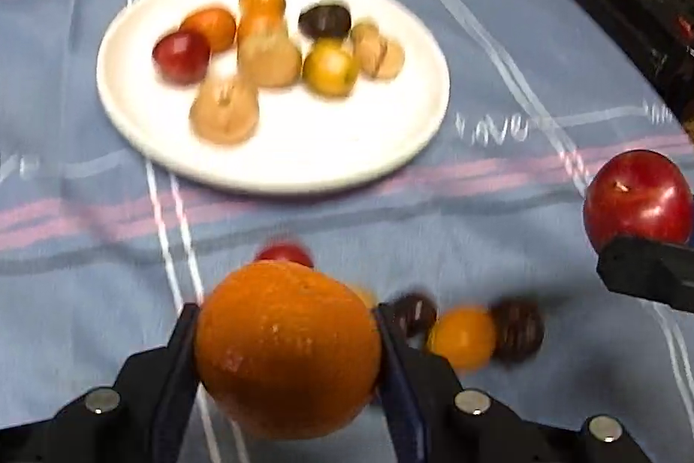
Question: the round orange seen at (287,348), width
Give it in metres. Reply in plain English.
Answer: roughly 0.041 metres

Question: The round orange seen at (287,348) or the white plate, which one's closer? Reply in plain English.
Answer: It's the round orange.

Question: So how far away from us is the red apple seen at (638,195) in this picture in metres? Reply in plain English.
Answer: That's 0.104 metres.

